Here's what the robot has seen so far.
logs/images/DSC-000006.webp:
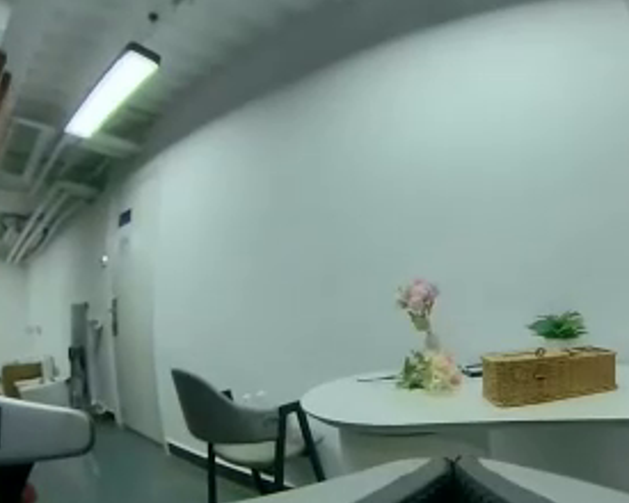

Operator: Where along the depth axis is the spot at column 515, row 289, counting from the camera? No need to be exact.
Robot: Approx. 3 ft.
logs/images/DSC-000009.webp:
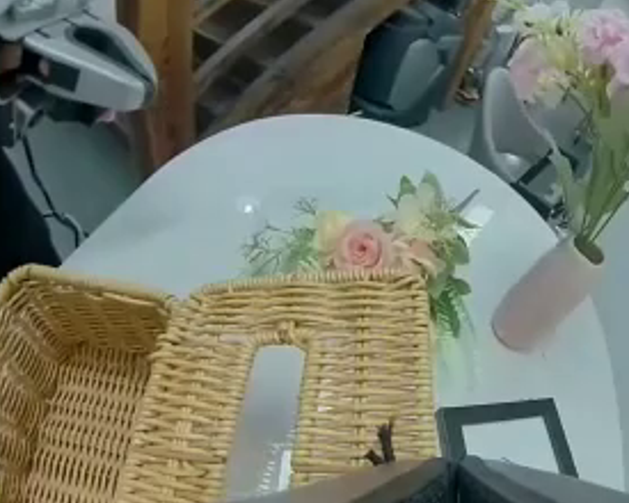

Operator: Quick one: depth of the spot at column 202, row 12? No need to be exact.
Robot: Approx. 3 ft.
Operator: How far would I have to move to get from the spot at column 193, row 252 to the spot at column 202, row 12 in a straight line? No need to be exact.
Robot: Approx. 3 ft.
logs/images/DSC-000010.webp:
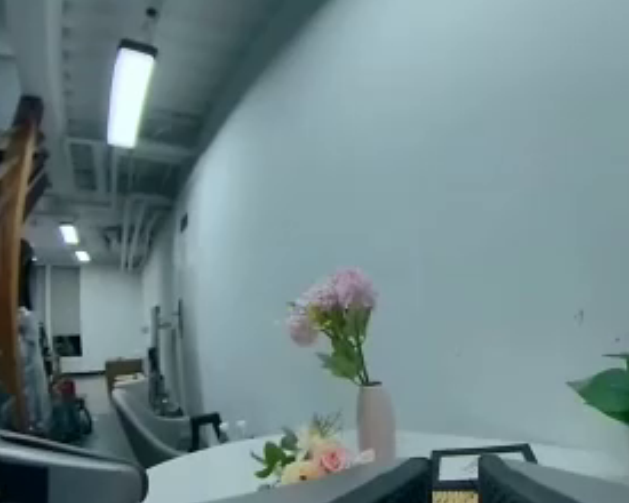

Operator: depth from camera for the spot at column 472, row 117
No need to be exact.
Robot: Approx. 2 ft.
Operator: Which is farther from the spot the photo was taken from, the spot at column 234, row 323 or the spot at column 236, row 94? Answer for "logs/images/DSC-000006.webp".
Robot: The spot at column 236, row 94.
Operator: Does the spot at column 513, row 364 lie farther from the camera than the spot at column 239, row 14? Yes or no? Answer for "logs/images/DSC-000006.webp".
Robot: No.
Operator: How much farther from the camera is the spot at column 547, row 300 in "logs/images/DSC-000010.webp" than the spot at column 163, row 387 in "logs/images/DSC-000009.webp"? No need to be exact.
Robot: 1 ft.
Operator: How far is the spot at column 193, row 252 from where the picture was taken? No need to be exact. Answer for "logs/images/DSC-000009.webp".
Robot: Approx. 1 ft.
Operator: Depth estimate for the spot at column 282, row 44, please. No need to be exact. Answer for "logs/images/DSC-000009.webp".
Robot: Approx. 5 ft.
